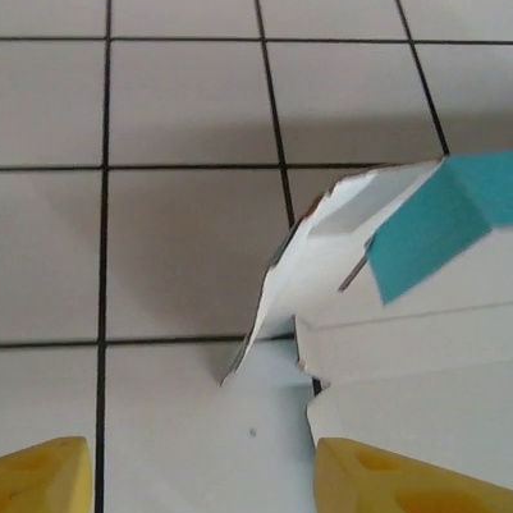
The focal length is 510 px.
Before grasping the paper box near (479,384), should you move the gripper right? Yes.
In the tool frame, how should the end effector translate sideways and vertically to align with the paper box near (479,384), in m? 0.134 right, then 0.080 down
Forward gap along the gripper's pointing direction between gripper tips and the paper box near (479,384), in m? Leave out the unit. 0.124
